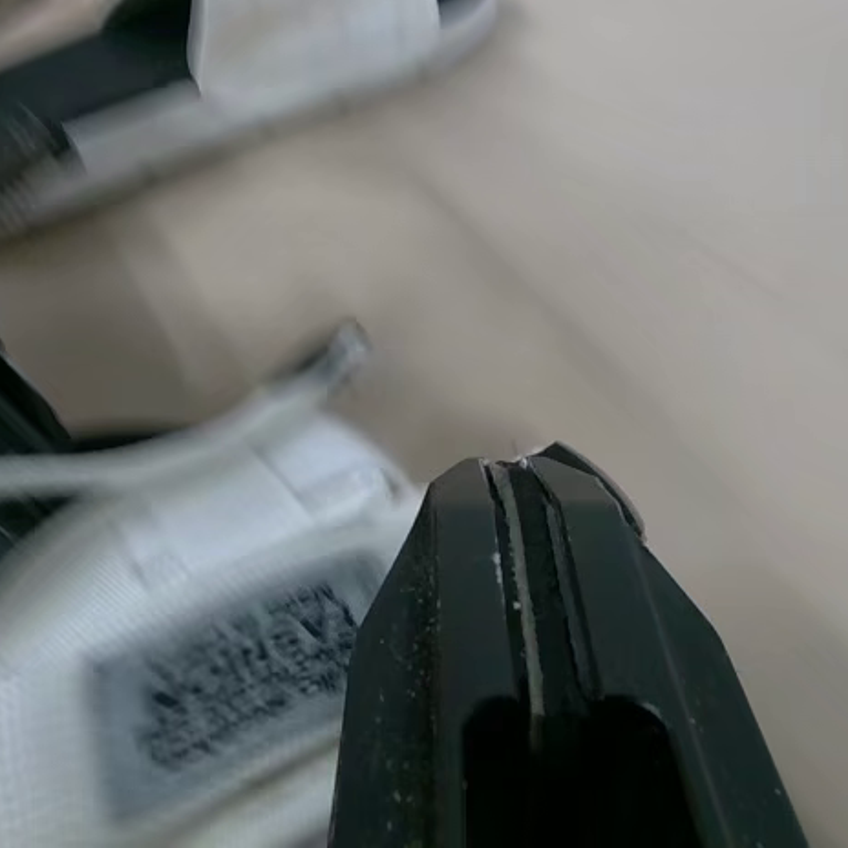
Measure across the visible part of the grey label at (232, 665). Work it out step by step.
Physical size: about 1.9 cm
Opposite edges: (209, 614), (271, 750)
Size in the image = sqrt((271 - 209)^2 + (750 - 614)^2) = 149 px
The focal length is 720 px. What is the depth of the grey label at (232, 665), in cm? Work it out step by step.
Distance from the camera = focal length * physical size / size in the image = 720 * 1.9 / 149 = 9.2 cm
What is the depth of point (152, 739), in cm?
8.5
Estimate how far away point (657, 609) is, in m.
0.065
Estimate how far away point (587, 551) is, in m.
0.068
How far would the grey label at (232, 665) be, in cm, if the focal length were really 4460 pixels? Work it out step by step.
Distance from the camera = focal length * physical size / size in the image = 4460 * 1.9 / 149 = 56.9 cm
